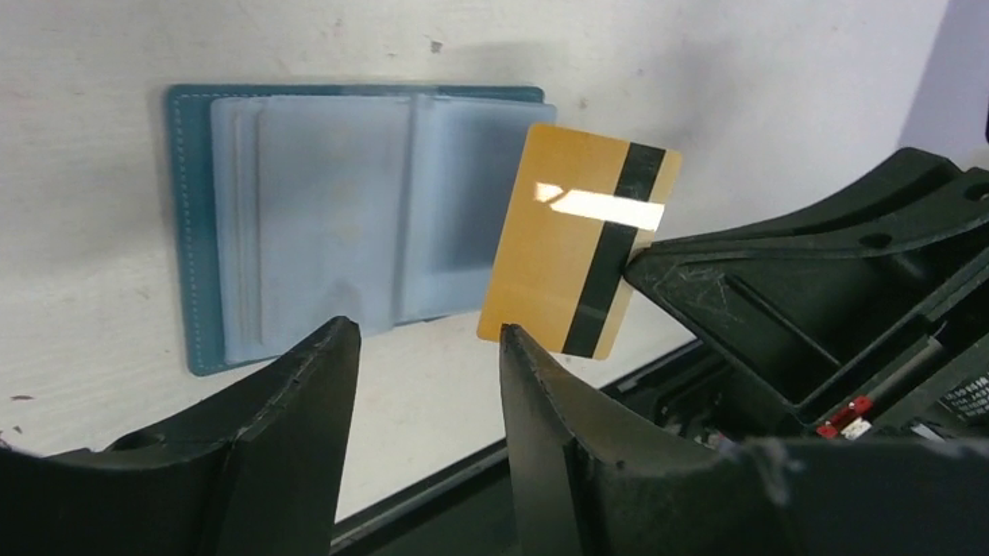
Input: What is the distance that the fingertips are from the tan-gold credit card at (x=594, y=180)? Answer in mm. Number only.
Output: 90
